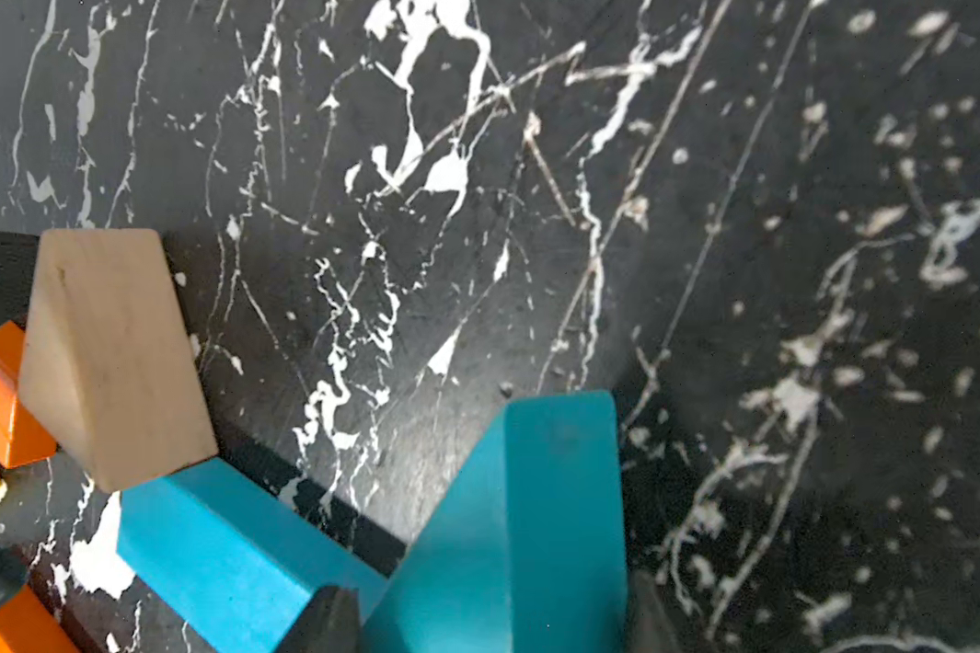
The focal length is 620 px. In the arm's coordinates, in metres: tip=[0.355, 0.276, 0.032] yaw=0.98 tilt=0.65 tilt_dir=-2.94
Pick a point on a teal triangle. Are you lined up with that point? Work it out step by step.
Teal triangle: pixel (498, 617)
Where the gripper would land if lowered vertically: (498, 615)
Gap right in the picture ≈ 0.007 m
Gap up in the picture ≈ 0.009 m
Picture right, in the arm's axes = (cos(yaw), sin(yaw)) = (cos(0.98), sin(0.98)) = (0.557, 0.830)
Picture up, in the arm's axes = (-sin(yaw), cos(yaw)) = (-0.830, 0.557)
Move = gap right × picture right + gap up × picture up = 0.007 × (0.557, 0.830) + 0.009 × (-0.830, 0.557) = (-0.004, 0.011) m
New position = tip + move = (0.355, 0.276) + (-0.004, 0.011) = (0.351, 0.287) m
Distance to move = √((-0.004)² + 0.011²) = 0.012 m
Lined up (within 0.02 m)? 0.012 < 0.02, so yes
